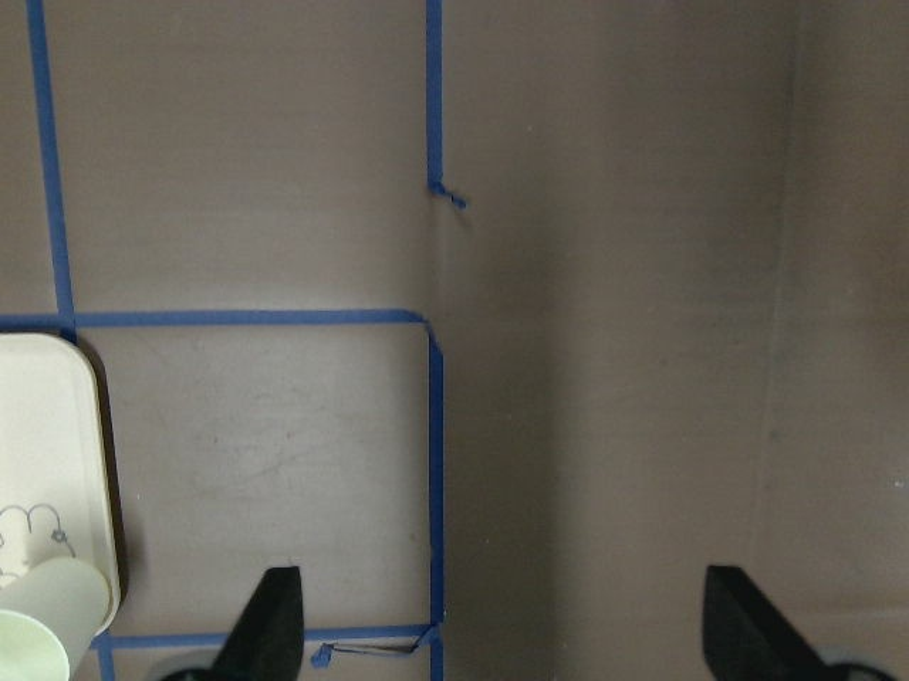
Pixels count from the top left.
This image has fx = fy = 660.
The white cup is the target. How far do I shift sideways and vertically to align?
(A) right 258 mm, then up 128 mm
(B) right 258 mm, then down 128 mm
(C) left 258 mm, then up 128 mm
(D) left 258 mm, then down 128 mm
D
The white cup — how far ahead of the fingertips along the approach axis?
(A) 221 mm
(B) 392 mm
A
